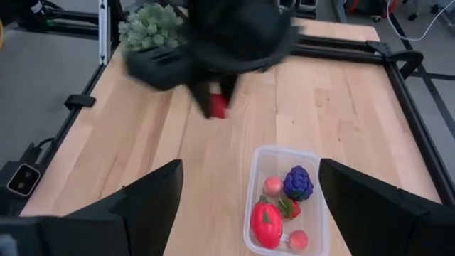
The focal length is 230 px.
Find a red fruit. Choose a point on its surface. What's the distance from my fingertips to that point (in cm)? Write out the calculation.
Where the fingertips would meet: pixel (250, 169), depth ≈ 10.9 cm
Red fruit: pixel (265, 223), depth ≈ 33.5 cm
Ahead = object depth − fingertip depth = 33.5 − 10.9 = 22.6 cm
Right of the fingertips ≈ 4.3 cm
Down from the fingertips ≈ 11.8 cm
Distance = √(ahead² + right² + down²) = √(22.6² + 4.3² + 11.8²) = 25.9 cm
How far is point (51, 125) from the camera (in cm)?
46.9
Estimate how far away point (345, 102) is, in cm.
54.3
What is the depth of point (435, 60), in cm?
202.9
